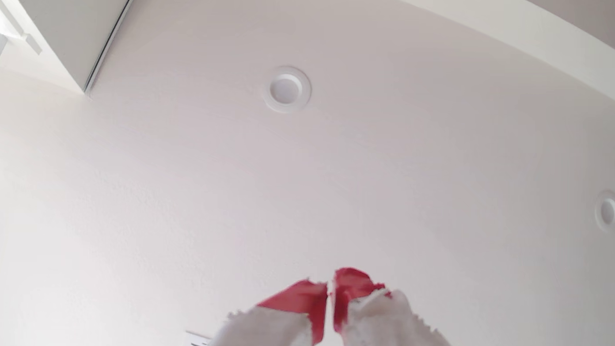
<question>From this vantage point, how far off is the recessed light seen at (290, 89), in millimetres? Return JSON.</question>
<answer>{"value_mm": 918}</answer>
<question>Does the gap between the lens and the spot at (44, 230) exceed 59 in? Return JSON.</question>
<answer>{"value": false}</answer>
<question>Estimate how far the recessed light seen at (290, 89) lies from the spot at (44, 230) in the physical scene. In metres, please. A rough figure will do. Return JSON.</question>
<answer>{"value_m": 0.49}</answer>
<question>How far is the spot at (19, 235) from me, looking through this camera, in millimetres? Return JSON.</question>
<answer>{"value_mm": 834}</answer>
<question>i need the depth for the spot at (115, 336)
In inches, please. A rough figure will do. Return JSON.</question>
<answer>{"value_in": 32}</answer>
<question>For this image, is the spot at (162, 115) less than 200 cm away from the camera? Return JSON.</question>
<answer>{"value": true}</answer>
